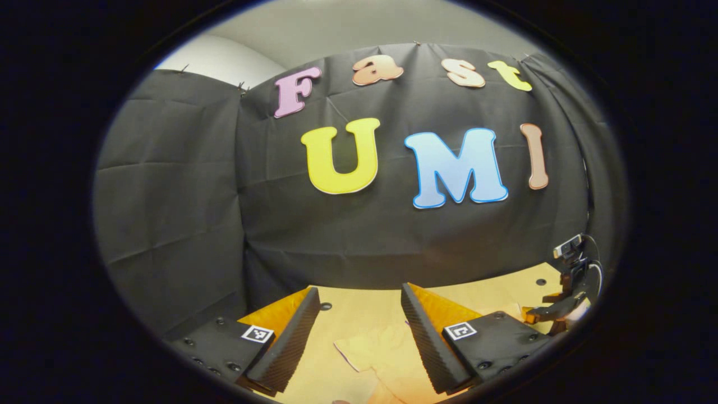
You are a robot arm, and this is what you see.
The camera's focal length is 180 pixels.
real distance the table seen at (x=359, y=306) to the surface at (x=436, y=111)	99.8 cm
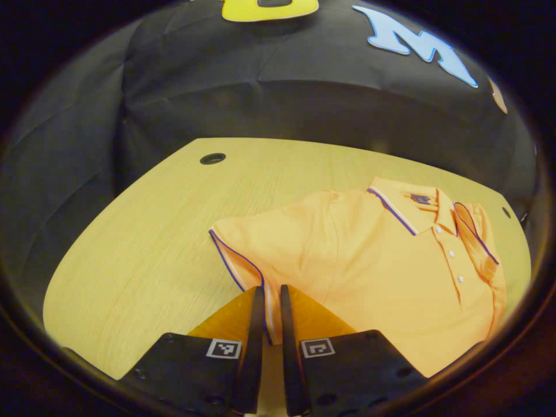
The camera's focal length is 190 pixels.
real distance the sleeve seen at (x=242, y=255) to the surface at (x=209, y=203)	12.2 cm
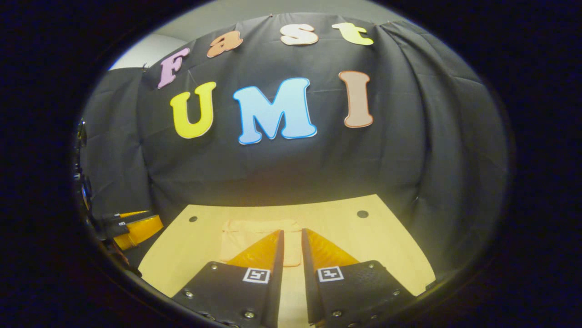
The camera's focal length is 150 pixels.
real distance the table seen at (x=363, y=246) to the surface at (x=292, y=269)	13.3 cm
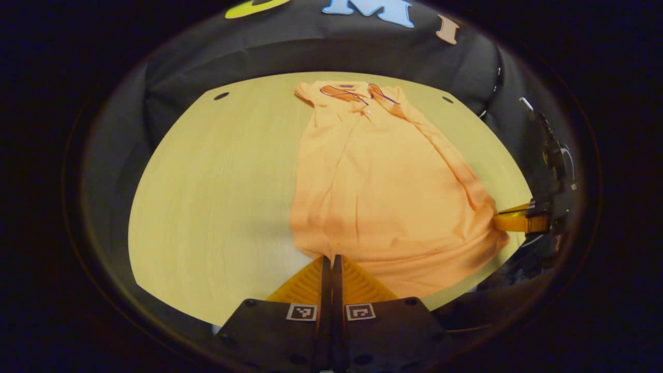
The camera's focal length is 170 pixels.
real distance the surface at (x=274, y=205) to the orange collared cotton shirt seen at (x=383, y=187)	15.3 cm
